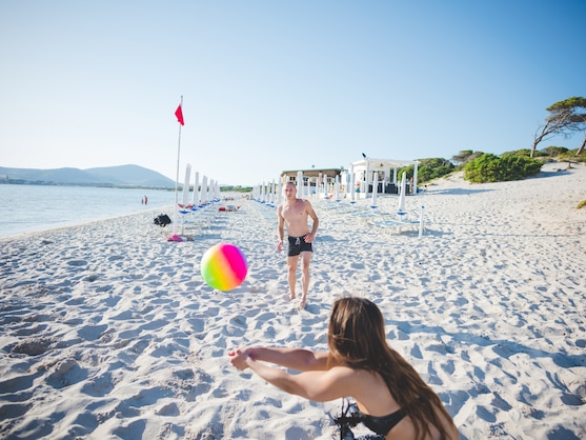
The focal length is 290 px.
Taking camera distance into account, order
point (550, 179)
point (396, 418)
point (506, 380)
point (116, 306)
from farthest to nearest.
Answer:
point (550, 179) → point (116, 306) → point (506, 380) → point (396, 418)

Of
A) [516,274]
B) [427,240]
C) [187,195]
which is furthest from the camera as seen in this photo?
[187,195]

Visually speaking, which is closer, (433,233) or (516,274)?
(516,274)

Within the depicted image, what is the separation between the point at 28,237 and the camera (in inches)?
347

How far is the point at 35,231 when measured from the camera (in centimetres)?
1116

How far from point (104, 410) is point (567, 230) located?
472 inches

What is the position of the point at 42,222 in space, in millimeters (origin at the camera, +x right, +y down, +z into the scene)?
(-12949, 148, 15333)

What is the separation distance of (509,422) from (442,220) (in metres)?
10.9

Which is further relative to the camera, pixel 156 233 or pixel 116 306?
pixel 156 233

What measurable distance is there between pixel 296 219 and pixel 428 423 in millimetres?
2995

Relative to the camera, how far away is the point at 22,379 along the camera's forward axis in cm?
232

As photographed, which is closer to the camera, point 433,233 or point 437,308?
point 437,308

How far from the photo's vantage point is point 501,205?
13.6 m

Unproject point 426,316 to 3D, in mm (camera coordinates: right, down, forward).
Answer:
(1767, 1273, 3716)

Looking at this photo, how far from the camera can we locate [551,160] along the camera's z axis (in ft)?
86.6

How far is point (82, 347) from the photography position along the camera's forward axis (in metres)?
2.79

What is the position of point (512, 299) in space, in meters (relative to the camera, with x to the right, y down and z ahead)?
(3.34, 1.21, 4.23)

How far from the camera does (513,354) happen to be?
2856mm

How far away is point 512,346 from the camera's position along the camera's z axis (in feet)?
9.81

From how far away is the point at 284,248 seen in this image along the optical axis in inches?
301

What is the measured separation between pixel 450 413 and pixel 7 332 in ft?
13.8

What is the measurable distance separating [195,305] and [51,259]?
414 centimetres

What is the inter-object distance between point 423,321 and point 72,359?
12.2ft
